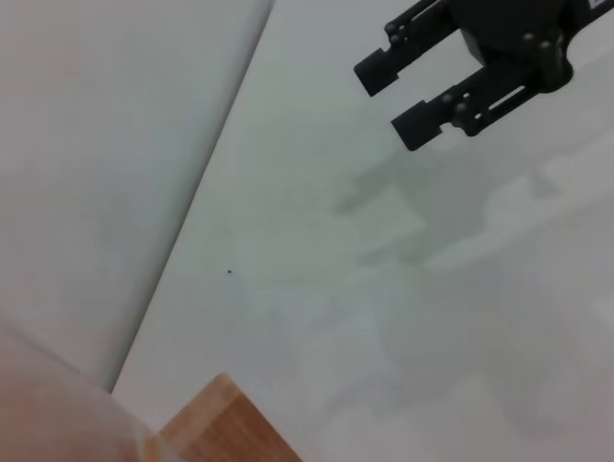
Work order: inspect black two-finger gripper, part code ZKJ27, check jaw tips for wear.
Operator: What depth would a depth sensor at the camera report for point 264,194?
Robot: 47 cm
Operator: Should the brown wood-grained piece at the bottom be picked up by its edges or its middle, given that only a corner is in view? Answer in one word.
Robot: Edges
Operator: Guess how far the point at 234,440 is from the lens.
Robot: 25 cm
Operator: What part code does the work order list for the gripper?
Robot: The work order lists the part code as ZKJ27.
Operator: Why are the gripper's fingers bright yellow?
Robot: They're black, not yellow.
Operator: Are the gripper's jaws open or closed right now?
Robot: Open, with a gap
